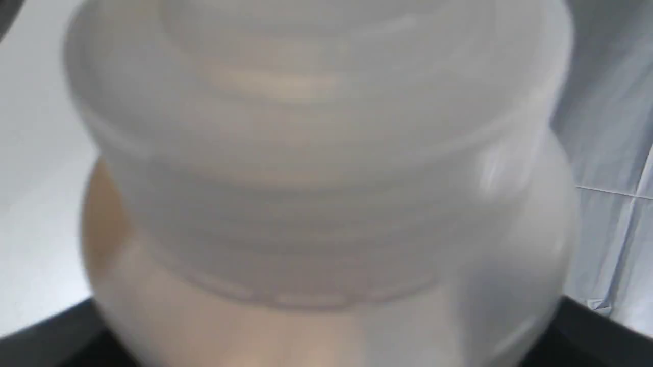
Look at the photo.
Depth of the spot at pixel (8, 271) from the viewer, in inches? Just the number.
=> 9.2
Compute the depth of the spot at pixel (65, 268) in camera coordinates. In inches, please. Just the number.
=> 10.4
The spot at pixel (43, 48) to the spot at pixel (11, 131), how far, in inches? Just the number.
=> 1.7
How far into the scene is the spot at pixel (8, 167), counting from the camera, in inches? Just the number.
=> 8.7
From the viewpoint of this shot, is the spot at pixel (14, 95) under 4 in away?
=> no
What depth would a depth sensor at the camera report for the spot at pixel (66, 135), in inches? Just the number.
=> 9.6
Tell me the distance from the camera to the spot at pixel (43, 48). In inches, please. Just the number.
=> 8.8
